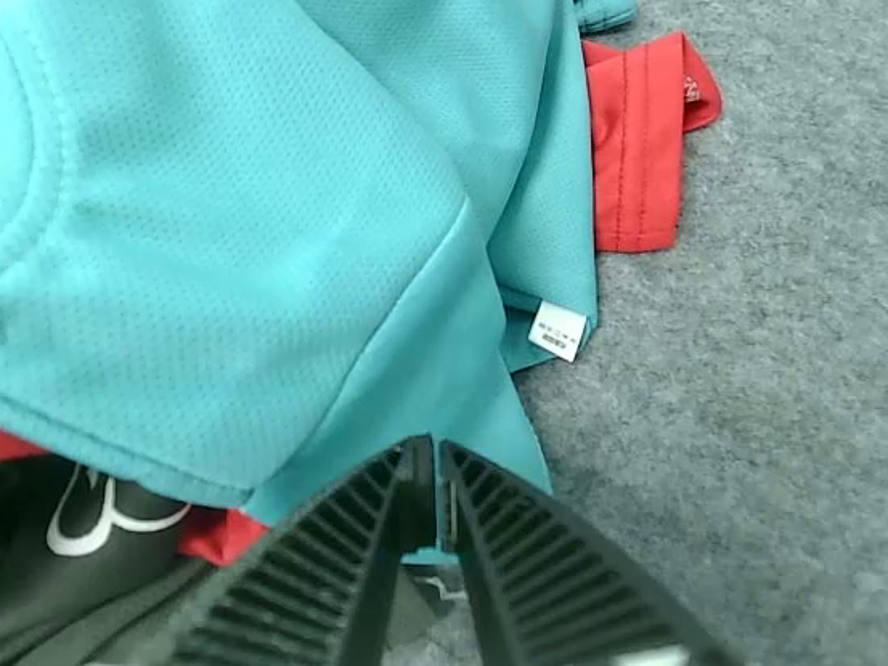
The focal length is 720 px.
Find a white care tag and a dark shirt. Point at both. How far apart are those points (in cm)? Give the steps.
White care tag: at (558, 333), depth ≈ 19.3 cm
Dark shirt: at (60, 551), depth ≈ 13.9 cm
Gap in the image plane ≈ 10.9 cm
Depth gap = 19.3 − 13.9 = 5.4 cm
Distance = √(gap in the image plane² + depth gap²) = √(10.9² + 5.4²) = 12.2 cm
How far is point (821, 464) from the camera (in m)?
0.198
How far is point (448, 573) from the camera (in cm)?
18.0
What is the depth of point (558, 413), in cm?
19.9
